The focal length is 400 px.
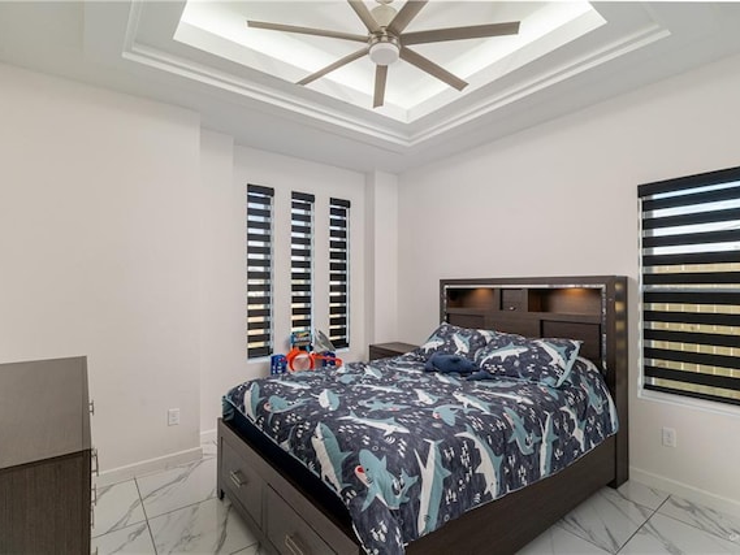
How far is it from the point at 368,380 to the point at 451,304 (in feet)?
5.25

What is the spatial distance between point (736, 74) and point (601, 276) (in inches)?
54.8

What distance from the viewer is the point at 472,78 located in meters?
2.96

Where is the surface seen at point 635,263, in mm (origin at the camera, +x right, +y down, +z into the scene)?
(1831, -99, 2705)

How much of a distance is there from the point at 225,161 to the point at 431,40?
2.23 m

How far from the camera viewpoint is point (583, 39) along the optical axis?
2305 mm

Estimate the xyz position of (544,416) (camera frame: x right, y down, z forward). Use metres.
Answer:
(0.91, 0.73, 2.07)

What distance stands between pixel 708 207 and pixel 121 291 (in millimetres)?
3922

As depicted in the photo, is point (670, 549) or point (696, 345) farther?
point (696, 345)

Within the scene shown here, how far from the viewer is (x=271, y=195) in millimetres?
4071

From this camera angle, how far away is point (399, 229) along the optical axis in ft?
15.5

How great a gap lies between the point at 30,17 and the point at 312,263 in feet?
8.85

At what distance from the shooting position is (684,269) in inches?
99.1

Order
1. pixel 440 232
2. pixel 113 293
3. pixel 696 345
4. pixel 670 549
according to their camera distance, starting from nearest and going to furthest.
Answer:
1. pixel 670 549
2. pixel 696 345
3. pixel 113 293
4. pixel 440 232

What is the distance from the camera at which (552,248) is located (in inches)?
126

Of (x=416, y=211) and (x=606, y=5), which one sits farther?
(x=416, y=211)

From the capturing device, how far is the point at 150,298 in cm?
303

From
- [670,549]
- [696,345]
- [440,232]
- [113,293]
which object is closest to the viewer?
[670,549]

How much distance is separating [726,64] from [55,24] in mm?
3820

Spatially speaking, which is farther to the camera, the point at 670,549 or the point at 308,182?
the point at 308,182

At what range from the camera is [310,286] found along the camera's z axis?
4.30 m

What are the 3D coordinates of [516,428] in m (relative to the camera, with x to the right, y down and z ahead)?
(0.71, 0.73, 1.92)

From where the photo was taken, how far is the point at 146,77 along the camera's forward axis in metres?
2.72
